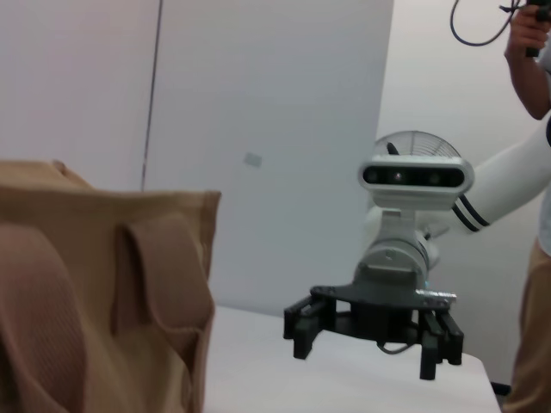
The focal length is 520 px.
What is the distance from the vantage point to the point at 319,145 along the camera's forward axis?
90.7 cm

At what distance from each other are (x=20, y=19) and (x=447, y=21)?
1.92 metres

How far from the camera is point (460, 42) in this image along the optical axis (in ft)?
7.04

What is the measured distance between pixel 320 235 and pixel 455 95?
1507 millimetres

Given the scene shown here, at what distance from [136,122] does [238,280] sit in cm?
33.4

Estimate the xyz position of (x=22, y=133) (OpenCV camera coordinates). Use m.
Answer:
(-0.305, -0.093, 0.654)

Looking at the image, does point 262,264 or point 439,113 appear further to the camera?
point 439,113

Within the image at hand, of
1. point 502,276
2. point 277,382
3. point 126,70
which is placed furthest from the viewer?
point 502,276

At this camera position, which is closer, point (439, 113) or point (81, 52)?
point (81, 52)

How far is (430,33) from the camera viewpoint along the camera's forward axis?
7.110 feet

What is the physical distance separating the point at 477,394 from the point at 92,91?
684mm

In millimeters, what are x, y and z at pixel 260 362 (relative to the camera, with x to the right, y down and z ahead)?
(-13, 209, 712)

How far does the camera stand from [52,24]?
676mm

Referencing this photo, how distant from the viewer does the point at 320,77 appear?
89.4 cm

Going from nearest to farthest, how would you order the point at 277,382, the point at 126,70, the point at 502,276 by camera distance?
the point at 277,382
the point at 126,70
the point at 502,276

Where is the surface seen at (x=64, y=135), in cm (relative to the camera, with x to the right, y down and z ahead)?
(-28.5, -10.2, 73.4)

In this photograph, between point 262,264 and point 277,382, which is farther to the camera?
point 262,264

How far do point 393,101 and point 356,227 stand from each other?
1.43 metres

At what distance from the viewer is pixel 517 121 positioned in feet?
6.97

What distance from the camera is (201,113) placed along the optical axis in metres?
0.94

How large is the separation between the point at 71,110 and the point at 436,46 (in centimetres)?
179.6

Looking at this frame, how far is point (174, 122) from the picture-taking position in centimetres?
94.7

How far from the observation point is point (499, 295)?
2074 millimetres
